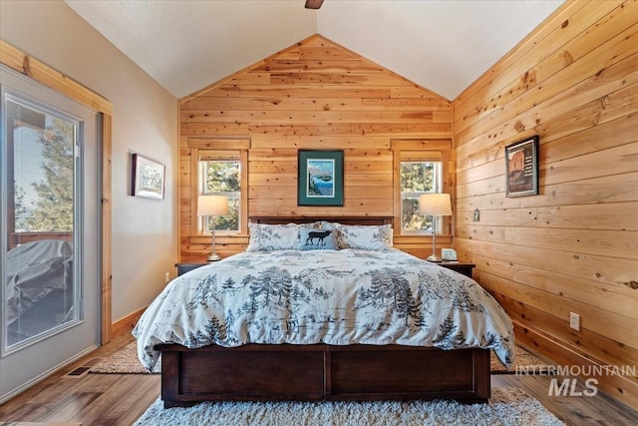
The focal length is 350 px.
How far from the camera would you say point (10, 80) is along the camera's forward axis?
202 cm

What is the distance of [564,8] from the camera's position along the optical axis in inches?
96.6

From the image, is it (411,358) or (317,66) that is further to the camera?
(317,66)

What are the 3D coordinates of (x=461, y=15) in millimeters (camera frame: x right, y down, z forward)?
(1212, -1684, 2943)

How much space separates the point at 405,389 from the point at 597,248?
149 cm

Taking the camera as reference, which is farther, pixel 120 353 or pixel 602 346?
pixel 120 353

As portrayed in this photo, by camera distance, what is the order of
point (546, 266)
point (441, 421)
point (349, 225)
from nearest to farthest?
point (441, 421)
point (546, 266)
point (349, 225)

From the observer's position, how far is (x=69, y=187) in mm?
2547

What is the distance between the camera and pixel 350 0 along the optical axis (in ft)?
11.0

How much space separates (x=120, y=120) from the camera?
10.3 ft

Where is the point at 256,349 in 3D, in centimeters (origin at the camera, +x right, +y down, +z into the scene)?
(-34, 76, 191)

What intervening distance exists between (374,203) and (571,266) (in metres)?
2.27

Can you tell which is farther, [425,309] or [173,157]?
[173,157]

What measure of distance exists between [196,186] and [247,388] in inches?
117

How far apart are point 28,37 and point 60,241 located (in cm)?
134

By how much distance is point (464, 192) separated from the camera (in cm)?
408

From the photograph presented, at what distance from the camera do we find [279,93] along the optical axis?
4.35 metres

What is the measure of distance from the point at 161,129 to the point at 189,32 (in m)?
1.14

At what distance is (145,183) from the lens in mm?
3486

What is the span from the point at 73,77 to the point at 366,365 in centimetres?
288

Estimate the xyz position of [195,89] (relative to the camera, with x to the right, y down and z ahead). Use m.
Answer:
(-1.53, -1.54, 4.29)

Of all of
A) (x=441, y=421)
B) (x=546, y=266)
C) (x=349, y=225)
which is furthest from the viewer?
(x=349, y=225)

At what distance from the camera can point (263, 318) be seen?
1.89 meters
